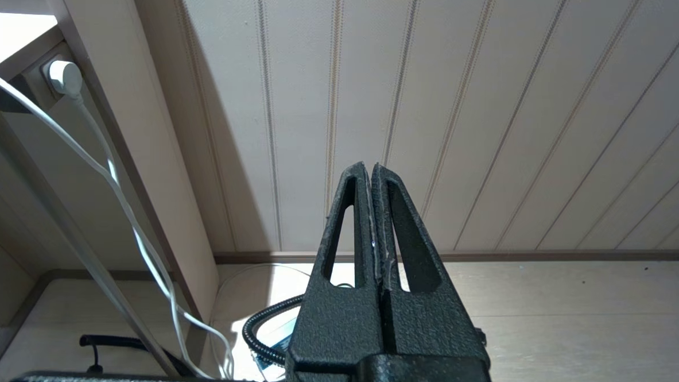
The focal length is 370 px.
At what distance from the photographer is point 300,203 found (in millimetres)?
840

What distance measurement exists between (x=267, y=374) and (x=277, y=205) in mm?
395

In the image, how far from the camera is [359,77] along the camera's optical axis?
2.084 feet

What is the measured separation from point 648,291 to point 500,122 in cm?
74.8

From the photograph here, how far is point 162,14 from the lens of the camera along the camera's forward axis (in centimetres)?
55.5

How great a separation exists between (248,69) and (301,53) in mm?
93

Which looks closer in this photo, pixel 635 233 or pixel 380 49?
pixel 380 49

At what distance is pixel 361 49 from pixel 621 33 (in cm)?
43.8

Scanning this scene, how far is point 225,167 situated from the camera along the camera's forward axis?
773 mm

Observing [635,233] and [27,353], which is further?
[635,233]

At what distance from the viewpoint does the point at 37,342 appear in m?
0.875

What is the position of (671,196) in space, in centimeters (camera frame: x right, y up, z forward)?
(82.1, -1.4, 92.0)

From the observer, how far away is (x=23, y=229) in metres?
0.877

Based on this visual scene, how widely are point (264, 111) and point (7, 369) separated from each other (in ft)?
2.786

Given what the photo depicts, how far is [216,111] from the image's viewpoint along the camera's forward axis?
0.675 meters

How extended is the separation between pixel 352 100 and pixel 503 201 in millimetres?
455

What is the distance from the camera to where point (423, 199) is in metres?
0.855

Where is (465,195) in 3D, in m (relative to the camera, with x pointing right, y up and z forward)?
(0.286, -0.011, 0.850)

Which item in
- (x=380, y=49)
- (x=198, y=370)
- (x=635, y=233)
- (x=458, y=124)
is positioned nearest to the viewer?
(x=380, y=49)

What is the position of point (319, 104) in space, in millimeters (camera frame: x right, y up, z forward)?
(-36, 156, 667)

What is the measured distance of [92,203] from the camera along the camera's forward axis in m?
0.821

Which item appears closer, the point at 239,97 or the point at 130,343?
the point at 239,97

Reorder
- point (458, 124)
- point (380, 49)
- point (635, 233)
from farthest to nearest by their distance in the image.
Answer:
point (635, 233), point (458, 124), point (380, 49)
